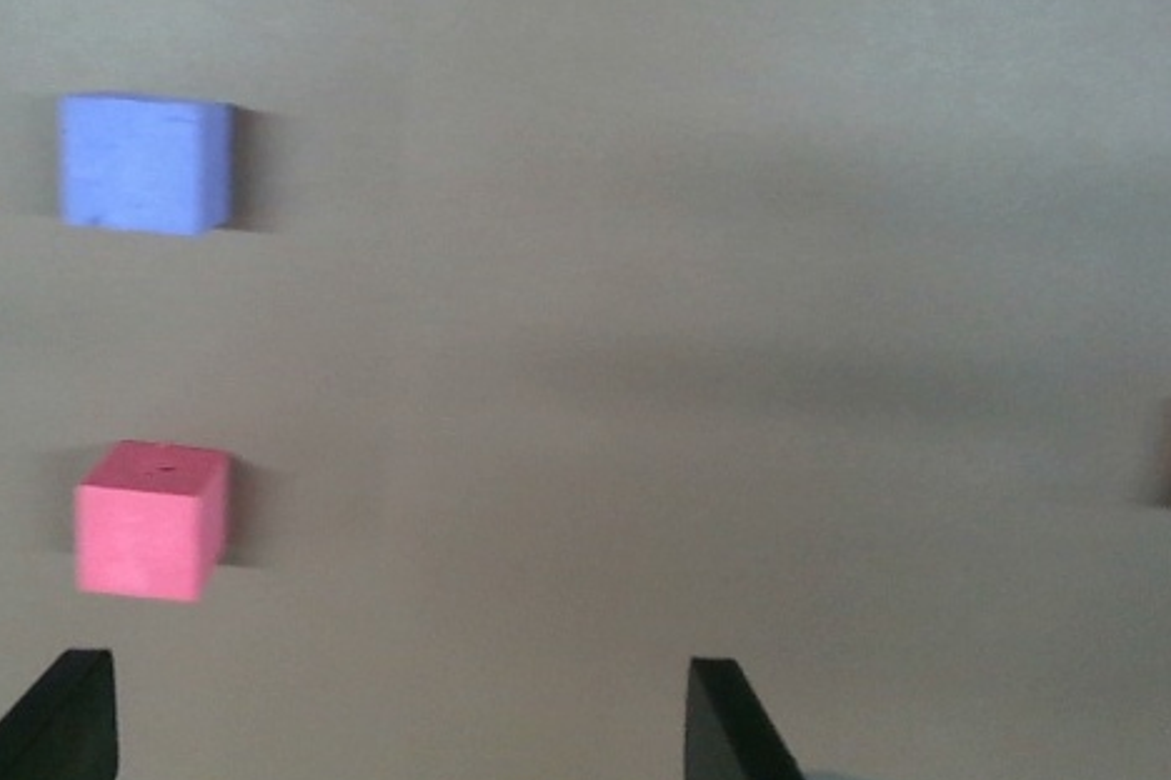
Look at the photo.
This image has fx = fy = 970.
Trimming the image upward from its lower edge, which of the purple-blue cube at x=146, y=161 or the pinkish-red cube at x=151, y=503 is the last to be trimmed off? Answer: The purple-blue cube
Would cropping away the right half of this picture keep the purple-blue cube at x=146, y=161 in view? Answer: Yes
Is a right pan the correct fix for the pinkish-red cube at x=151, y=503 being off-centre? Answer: No
